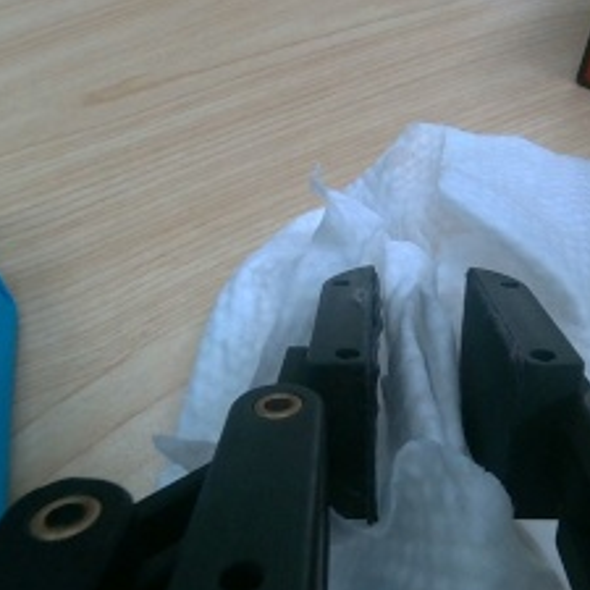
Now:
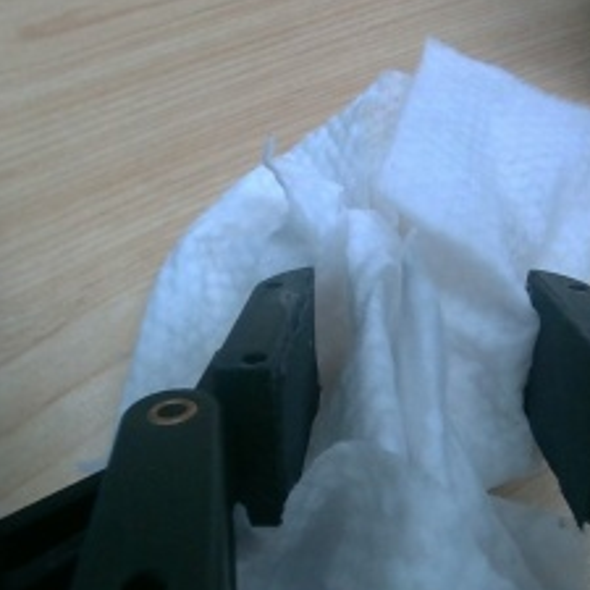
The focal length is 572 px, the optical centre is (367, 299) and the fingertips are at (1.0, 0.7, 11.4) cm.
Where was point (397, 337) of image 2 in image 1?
[425, 352]
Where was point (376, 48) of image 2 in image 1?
[401, 104]
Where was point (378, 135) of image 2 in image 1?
[411, 180]
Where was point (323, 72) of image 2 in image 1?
[355, 126]
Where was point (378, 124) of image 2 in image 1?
[410, 170]
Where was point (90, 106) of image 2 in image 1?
[147, 161]
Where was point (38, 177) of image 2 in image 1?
[102, 224]
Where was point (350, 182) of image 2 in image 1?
[386, 218]
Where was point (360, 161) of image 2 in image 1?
[394, 204]
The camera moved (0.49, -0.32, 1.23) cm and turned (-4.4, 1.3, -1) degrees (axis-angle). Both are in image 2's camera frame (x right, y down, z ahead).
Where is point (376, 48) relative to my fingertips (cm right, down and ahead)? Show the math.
Same point in image 1: (401, 104)
Lens distortion: small
With the camera's turn undone = (401, 104) rotated by (4.4, -1.3, 1) degrees = (393, 54)
Parallax in x = 393 - 376 = 17 px
Pixels from centre = 393 - 367 = 26 px
Depth = (focal length * move right - pixels from centre * move ahead) / parallax = (572 * 0.49 - 26 * 1.23) / 17 = (280.28 - 31.98) / 17 = 248.3 / 17 = 14.6 cm
Right of the camera = (x - centre x) * depth / focal length = (376 - 367) * 14.6 / 572 = 0.2 cm
Down from the camera = (y - centre y) * depth / focal length = (48 - 299) * 14.6 / 572 = -6.4 cm
Offset = (right, down, depth) - fingertips = (0.2, -6.4, 14.6) - (1.0, 0.7, 11.4) = (-0.8, -7.1, 3.2) cm
Between the fingers? no
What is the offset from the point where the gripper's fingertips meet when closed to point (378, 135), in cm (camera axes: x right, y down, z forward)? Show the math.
Same point in image 1: (411, 180)
Lens distortion: small
With the camera's turn undone = (411, 180) rotated by (4.4, -1.3, 1) degrees = (401, 134)
Parallax in x = 401 - 378 = 23 px
Pixels from centre = 401 - 367 = 34 px
Depth = (focal length * move right - pixels from centre * move ahead) / parallax = (572 * 0.49 - 34 * 1.23) / 23 = (280.28 - 41.82) / 23 = 238.46 / 23 = 10.4 cm
Right of the camera = (x - centre x) * depth / focal length = (378 - 367) * 10.4 / 572 = 0.2 cm
Down from the camera = (y - centre y) * depth / focal length = (135 - 299) * 10.4 / 572 = -3.0 cm
Offset = (right, down, depth) - fingertips = (0.2, -3.0, 10.4) - (1.0, 0.7, 11.4) = (-0.8, -3.7, -1.0) cm
Between the fingers? no
